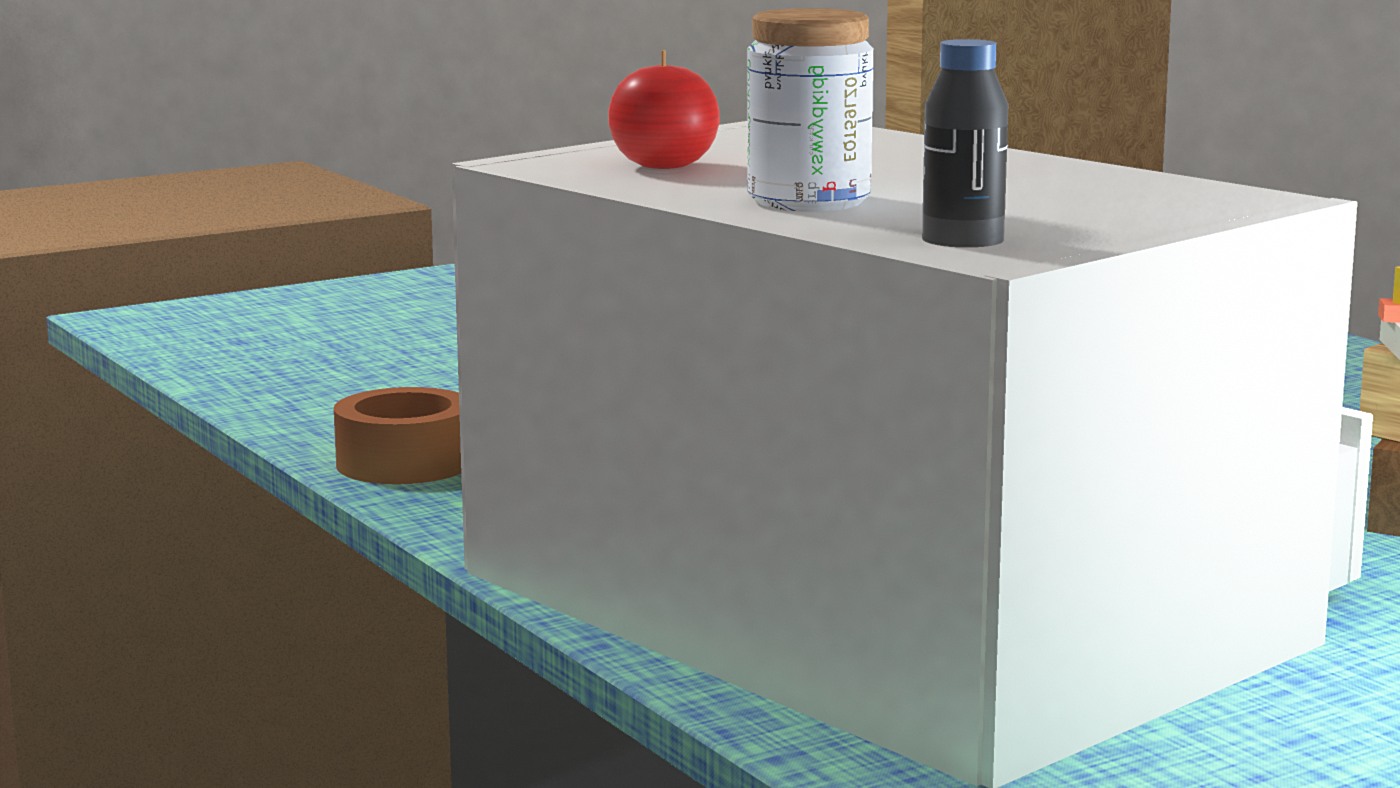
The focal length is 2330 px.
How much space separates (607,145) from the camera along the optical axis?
62.77 inches

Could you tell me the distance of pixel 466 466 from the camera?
61.86 inches

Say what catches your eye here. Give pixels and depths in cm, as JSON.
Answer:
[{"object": "jar", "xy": [809, 109], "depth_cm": 134.4}]

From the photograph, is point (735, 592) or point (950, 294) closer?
point (950, 294)

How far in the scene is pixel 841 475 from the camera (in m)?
1.30

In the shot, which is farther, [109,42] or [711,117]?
[109,42]

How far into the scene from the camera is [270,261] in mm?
2880

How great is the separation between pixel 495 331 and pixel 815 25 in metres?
0.32

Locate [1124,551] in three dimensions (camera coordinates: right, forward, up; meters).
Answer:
(0.237, 1.297, -0.088)

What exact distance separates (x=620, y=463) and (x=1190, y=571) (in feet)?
1.16

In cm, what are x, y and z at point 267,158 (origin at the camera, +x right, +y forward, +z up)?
(-105.9, 569.8, 57.6)

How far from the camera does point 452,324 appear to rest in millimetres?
2286

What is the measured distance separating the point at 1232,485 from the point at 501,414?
47.5 cm

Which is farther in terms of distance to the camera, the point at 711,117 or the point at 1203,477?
the point at 711,117

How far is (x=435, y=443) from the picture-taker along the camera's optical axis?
178.8 centimetres

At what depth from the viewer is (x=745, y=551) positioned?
1.37 meters

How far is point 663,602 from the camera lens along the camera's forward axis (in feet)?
4.72

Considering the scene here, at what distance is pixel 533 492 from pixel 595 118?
3891 millimetres
